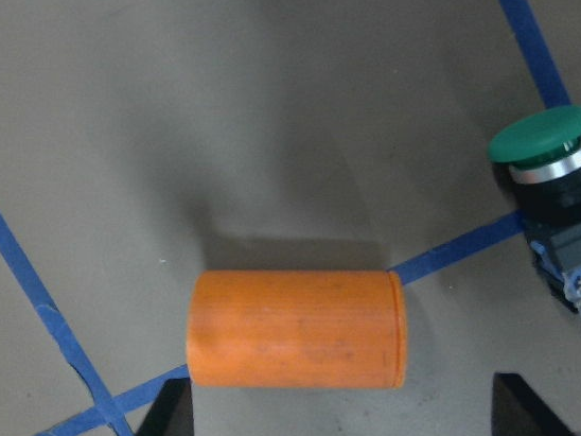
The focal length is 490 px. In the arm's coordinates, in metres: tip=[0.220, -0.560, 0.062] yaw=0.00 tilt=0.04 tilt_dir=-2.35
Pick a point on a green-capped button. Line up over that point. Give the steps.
Green-capped button: at (555, 129)
Spot straight below the gripper: (335, 361)
Error right in the image ~ 0.080 m
Error up in the image ~ 0.081 m
Image right, in the arm's axes = (cos(yaw), sin(yaw)) = (cos(0.00), sin(0.00)) = (1.000, 0.000)
Image up, in the arm's axes = (-sin(yaw), cos(yaw)) = (0.000, 1.000)
Move = error right * image right + error up * image up = 0.080 * (1.000, 0.000) + 0.081 * (0.000, 1.000) = (0.080, 0.081) m
Goal = tip + move = (0.220, -0.560) + (0.080, 0.081) = (0.300, -0.479) m
Distance to move = sqrt(0.080**2 + 0.081**2) = 0.114 m
Lined up to begin with (within 0.02 m)? 0.114 >= 0.02, so no
